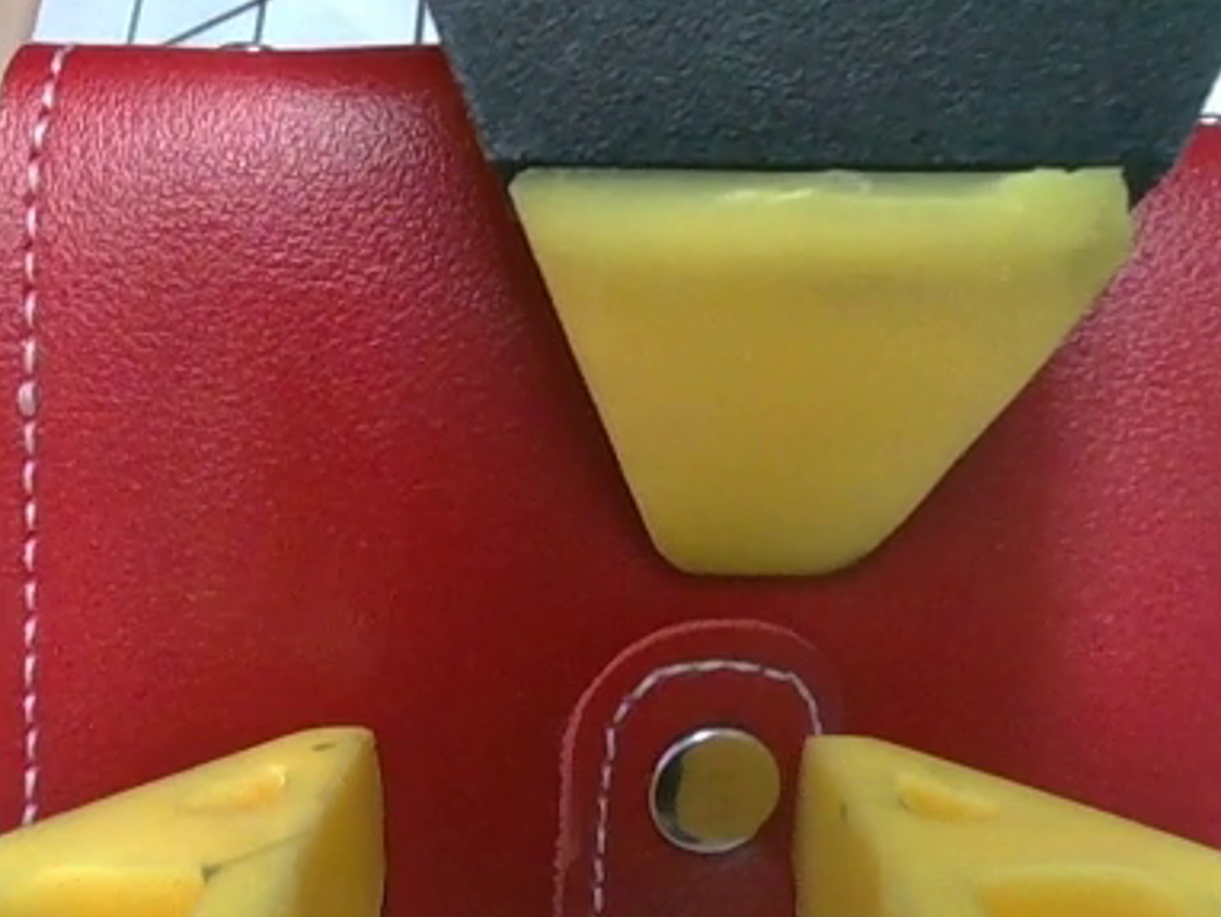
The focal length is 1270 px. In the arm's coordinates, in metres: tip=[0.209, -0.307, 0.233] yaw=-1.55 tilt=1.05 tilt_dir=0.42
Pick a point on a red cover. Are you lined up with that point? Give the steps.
Red cover: pixel (305, 484)
Where the gripper would land, going straight down: (591, 793)
Offset right in the picture ≈ -0.009 m
Offset up in the picture ≈ 0.018 m
Picture right, in the arm's axes = (cos(yaw), sin(yaw)) = (cos(-1.55), sin(-1.55)) = (0.021, -1.000)
Picture up, in the arm's axes = (-sin(yaw), cos(yaw)) = (1.000, 0.021)
Move = offset right * picture right + offset up * picture up = -0.009 * (0.021, -1.000) + 0.018 * (1.000, 0.021) = (0.018, 0.009) m
New position = tip + move = (0.209, -0.307) + (0.018, 0.009) = (0.227, -0.298) m
Distance to move = sqrt(0.018^2 + 0.009^2) = 0.02012 m
Lined up (within 0.02 m)? 0.02012 >= 0.02, so no
